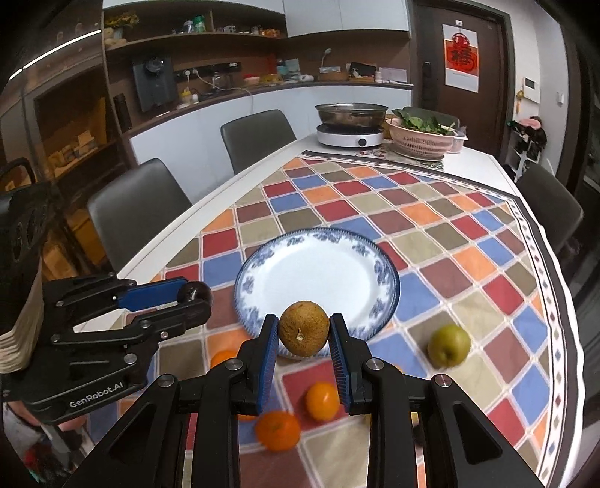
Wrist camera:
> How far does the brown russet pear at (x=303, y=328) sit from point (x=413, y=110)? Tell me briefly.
143.3cm
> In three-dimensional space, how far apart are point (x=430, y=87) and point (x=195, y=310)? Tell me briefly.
About 242.5cm, straight-line.
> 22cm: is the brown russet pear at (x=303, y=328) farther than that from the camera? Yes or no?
No.
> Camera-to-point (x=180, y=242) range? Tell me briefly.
Estimated at 42.4cm.
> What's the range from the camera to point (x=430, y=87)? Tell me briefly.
Roughly 145.0cm from the viewpoint.
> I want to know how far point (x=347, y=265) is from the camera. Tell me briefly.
It's about 32.7cm away.
